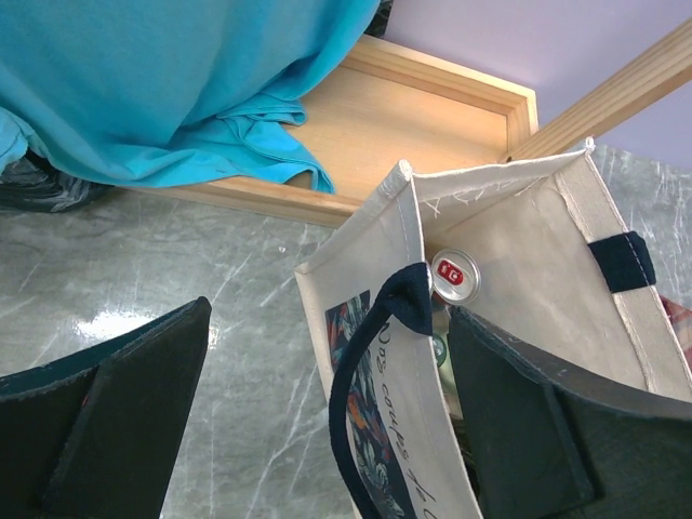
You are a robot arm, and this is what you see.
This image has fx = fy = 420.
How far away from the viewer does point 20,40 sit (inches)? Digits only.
9.0
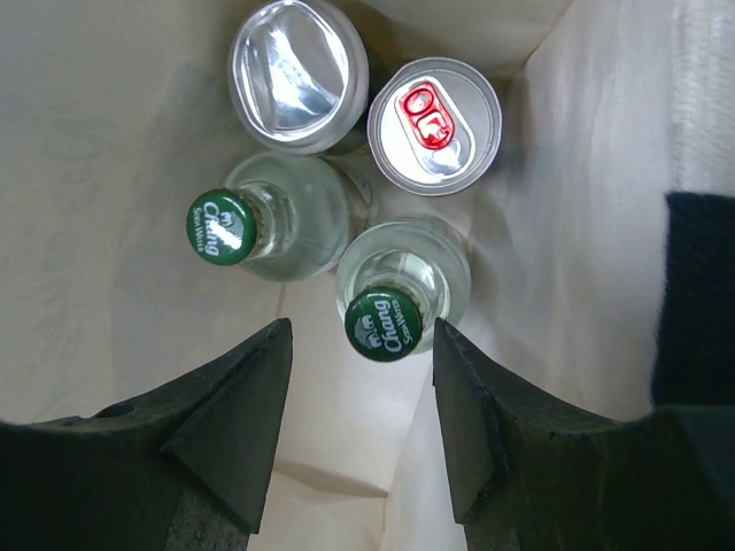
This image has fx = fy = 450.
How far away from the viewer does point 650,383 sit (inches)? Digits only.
3.2
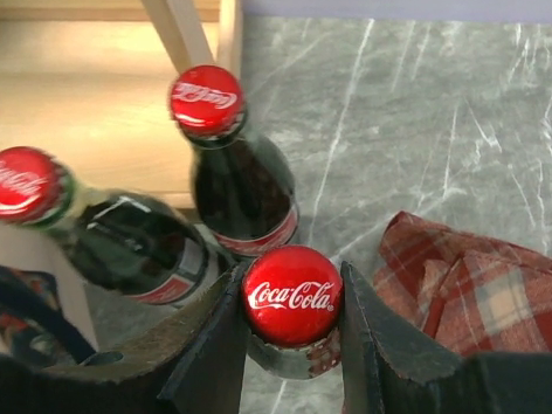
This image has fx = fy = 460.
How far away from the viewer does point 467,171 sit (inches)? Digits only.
17.7
